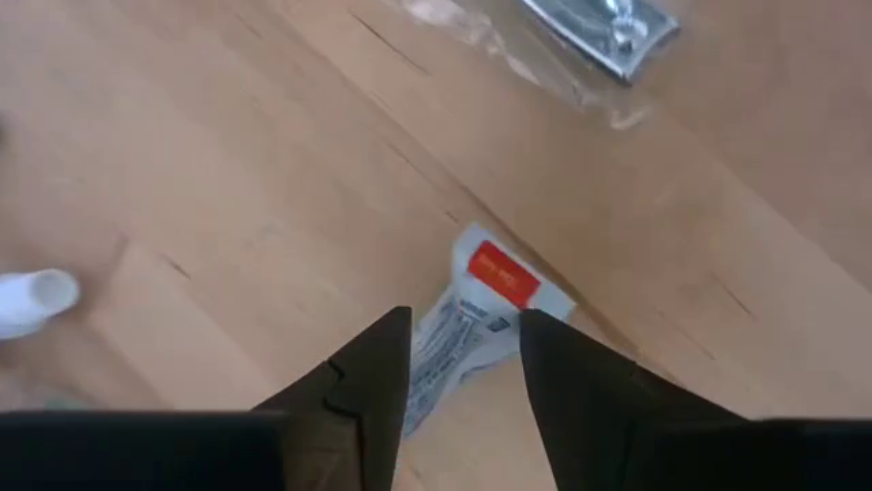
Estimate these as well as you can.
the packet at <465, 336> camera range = 11 centimeters
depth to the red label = 11 centimeters
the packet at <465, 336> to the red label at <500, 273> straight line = 2 centimeters
